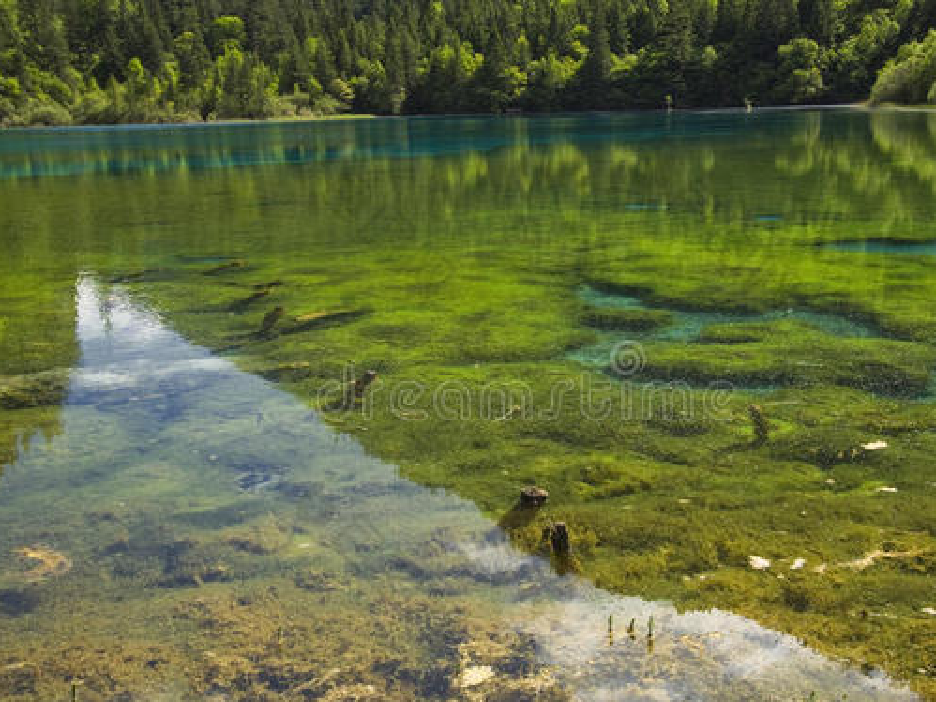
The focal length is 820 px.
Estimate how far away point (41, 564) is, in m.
6.000
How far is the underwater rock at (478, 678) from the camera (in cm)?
460.5
